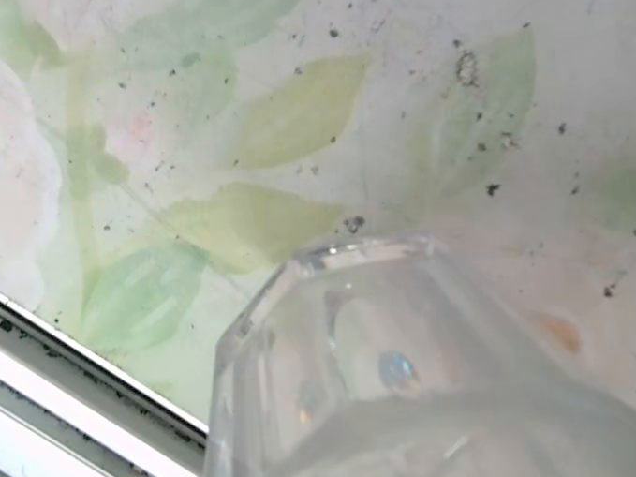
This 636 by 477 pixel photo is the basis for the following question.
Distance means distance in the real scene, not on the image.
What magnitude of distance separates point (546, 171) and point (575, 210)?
0.048 feet

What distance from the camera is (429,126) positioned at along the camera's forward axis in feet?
0.622

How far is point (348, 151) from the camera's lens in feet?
0.619

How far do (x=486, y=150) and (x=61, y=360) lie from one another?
15.1 cm

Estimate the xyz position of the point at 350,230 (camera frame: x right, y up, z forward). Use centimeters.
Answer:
(0.8, 0.2, 19.5)

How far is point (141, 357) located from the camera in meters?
0.200

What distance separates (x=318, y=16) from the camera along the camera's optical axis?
0.177m

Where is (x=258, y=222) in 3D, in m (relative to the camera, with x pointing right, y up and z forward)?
(-0.019, 0.004, 0.192)

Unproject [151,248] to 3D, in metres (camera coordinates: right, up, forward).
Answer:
(-0.053, -0.003, 0.190)

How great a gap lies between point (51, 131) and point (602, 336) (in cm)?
17.9

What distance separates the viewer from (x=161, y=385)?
203 millimetres

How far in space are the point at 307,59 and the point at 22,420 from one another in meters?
0.147

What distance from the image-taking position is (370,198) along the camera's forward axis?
19.3cm

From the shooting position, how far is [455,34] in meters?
0.183

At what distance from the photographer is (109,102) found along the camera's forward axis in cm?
17.7

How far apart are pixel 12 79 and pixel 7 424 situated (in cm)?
11.0

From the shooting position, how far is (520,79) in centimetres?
18.9
